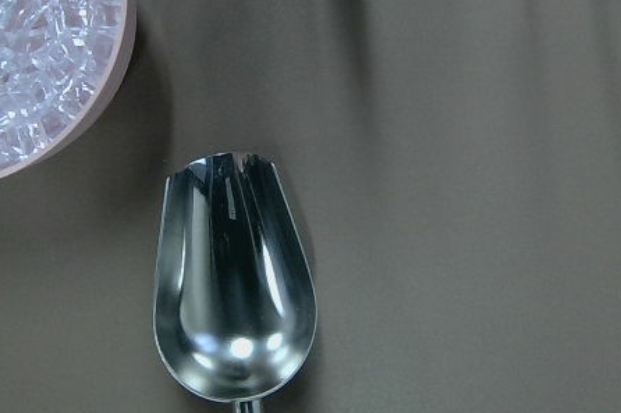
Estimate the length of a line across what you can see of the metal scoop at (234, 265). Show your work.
Real size ~ 15.4 cm
Edges: (234, 153), (234, 412)
Size in pixels = 412 - 153 = 259 px
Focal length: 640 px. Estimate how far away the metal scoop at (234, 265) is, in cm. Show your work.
Distance = focal length * real size / size in pixels = 640 * 15.4 / 259 = 38.1 cm
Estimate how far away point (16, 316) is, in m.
0.43
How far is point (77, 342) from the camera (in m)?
0.42
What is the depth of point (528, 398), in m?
0.39
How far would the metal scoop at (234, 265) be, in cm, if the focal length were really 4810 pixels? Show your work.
Distance = focal length * real size / size in pixels = 4810 * 15.4 / 259 = 286.0 cm
